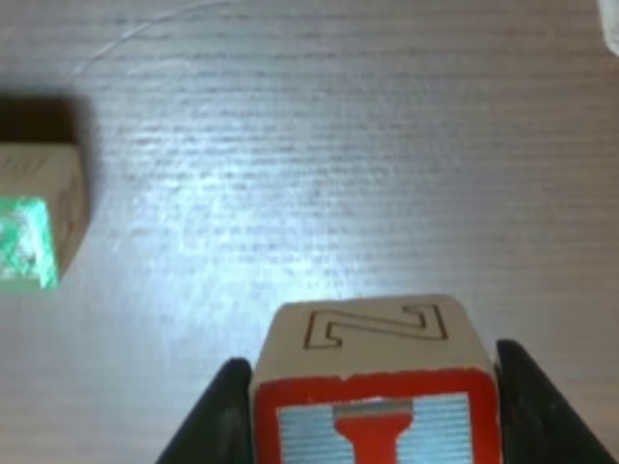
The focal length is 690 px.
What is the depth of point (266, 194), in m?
0.208
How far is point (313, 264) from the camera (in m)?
0.220
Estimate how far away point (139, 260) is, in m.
0.215
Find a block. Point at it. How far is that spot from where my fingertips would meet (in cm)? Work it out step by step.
Where the fingertips would meet: pixel (353, 412), depth: about 9.5 cm
Block: pixel (373, 388), depth: about 7.9 cm
Forward = object depth - fingertip depth = 7.9 - 9.5 = -1.6 cm
Right of the fingertips: about 0.2 cm
Down from the fingertips: about -0.8 cm
Distance = sqrt(forward^2 + right^2 + down^2) = sqrt((-1.6)^2 + 0.2^2 + (-0.8)^2) = 1.8 cm
